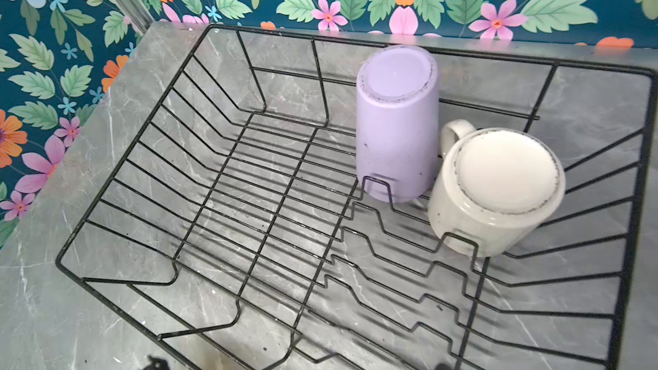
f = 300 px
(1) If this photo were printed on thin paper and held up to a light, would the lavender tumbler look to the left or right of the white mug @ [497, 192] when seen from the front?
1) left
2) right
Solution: 1
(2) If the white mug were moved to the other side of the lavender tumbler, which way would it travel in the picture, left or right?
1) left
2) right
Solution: 1
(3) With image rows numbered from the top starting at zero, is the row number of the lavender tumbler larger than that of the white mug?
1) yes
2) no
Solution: 2
